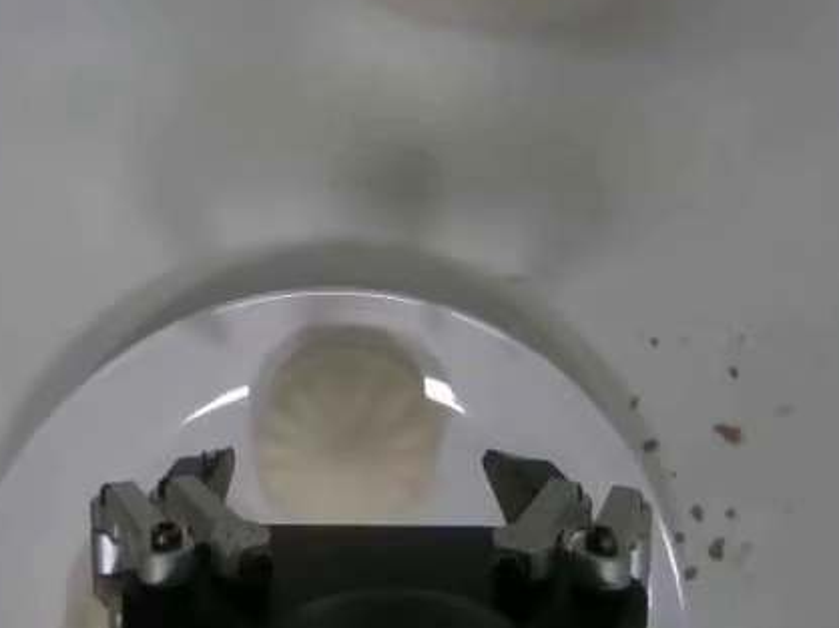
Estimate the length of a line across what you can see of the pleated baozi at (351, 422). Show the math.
Actual size ~ 8.6 cm
Endpoints: (255, 416), (445, 429)
Apparent size = sqrt((445 - 255)**2 + (429 - 416)**2) = 190 px
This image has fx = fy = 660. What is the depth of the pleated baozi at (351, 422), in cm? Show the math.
Depth = focal length * actual size / apparent size = 660 * 8.6 / 190 = 29.9 cm
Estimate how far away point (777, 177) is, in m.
0.32
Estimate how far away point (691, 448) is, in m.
0.32
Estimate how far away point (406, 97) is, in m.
0.31
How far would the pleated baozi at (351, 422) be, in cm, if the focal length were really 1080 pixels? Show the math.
Depth = focal length * actual size / apparent size = 1080 * 8.6 / 190 = 48.9 cm
